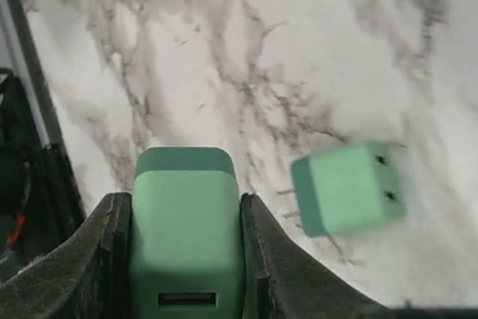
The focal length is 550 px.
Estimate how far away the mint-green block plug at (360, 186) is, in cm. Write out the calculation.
Real size ≈ 5.0 cm
Opposite edges: (298, 202), (396, 177)
Size in the image = √((396 - 298)² + (202 - 177)²) = 101 px
Distance = focal length · real size / size in the image = 550 · 5.0 / 101 = 27.2 cm
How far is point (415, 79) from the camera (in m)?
0.270
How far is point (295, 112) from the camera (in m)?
0.315
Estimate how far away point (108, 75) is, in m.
0.431
